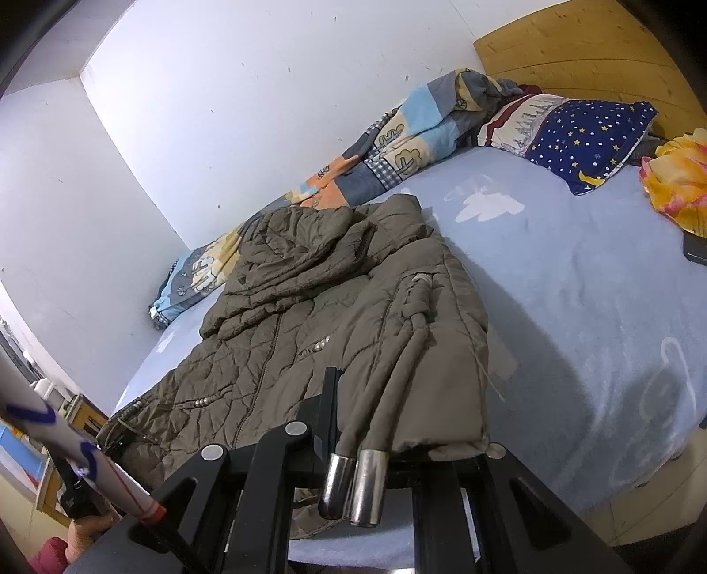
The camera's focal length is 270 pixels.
- Give me the depth of point (x=357, y=127). Use a full sentence.
- The z-distance from the camera to point (x=357, y=127) is 106.9 centimeters.
- From where this photo was taken, how far away is point (x=427, y=131)? Use a full sentence.
- In camera coordinates, point (x=427, y=131) has a depth of 66.7 centimeters.
- Less than 45 centimeters from the camera: is that where point (x=332, y=170) is? True or false?
- False.
- Is the gap between the camera and point (x=323, y=262) smaller than 20 centimeters? True or false?
- False.
- Point (x=208, y=239) vs point (x=328, y=90), which is nearer the lens? Use a full sentence.
- Of point (x=328, y=90) and point (x=208, y=239), the one nearer the lens is point (x=328, y=90).
- How far does the camera sit from point (x=397, y=108)? Use a full sentence.
- The depth at point (x=397, y=108) is 74.1 centimeters.
- Next, the distance between point (x=427, y=131) and point (x=328, y=90). Use a full sentence.
- From point (x=427, y=131) to point (x=328, y=90) it is 63.6 centimeters.
